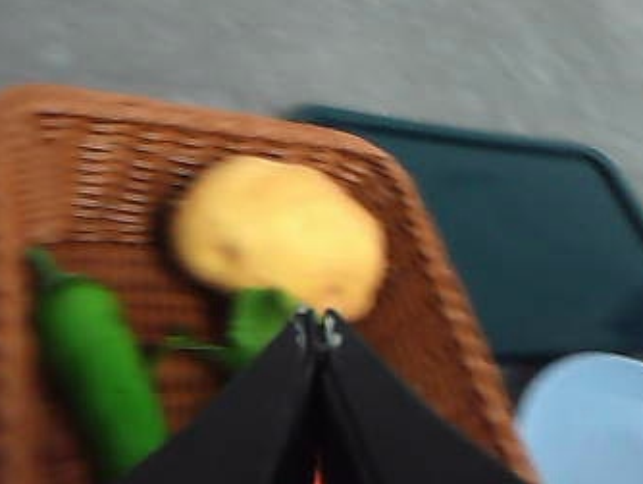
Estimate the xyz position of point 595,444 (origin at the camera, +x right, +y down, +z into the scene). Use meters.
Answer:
(0.137, 0.100, 0.451)

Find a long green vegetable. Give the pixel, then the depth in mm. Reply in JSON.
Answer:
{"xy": [101, 367], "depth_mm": 296}

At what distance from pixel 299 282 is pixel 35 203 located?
107mm

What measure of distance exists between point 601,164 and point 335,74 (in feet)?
0.695

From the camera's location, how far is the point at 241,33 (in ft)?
1.714

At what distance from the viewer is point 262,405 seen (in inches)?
3.95

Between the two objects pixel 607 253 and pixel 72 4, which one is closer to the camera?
pixel 72 4

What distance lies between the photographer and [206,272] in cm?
33.9

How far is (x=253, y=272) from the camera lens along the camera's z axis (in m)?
0.334

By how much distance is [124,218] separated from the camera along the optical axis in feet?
1.209

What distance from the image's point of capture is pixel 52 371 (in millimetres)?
301

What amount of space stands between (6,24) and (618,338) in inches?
14.80

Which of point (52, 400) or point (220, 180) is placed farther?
point (220, 180)

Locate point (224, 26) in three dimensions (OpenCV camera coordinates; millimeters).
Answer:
(-59, -131, 519)

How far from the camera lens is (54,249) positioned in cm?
35.4

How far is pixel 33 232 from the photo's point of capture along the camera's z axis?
1.124 feet

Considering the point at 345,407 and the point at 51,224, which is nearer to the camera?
the point at 345,407
